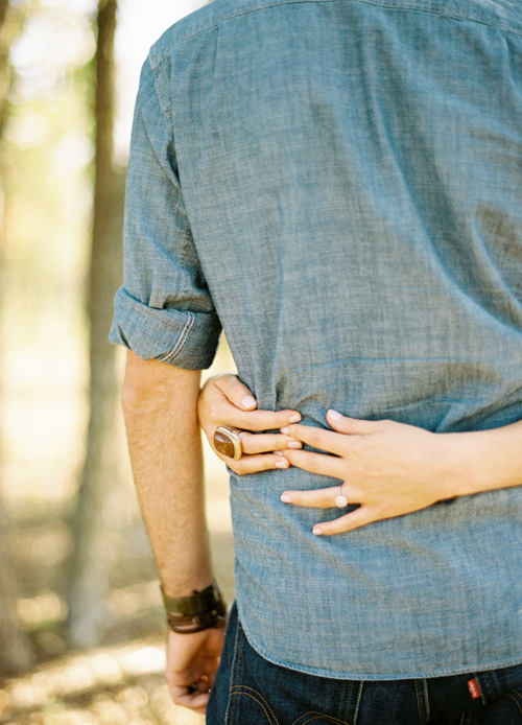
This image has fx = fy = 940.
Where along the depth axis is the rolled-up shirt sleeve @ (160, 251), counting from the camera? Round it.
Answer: ~96 centimeters
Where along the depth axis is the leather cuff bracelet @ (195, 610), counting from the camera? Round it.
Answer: ~115 centimeters
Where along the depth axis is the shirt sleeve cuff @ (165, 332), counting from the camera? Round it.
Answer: ~99 centimeters
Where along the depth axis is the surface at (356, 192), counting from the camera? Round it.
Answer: ~87 centimeters
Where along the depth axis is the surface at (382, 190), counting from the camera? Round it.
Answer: ~88 centimeters
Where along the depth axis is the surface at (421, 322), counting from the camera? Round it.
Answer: ~88 centimeters
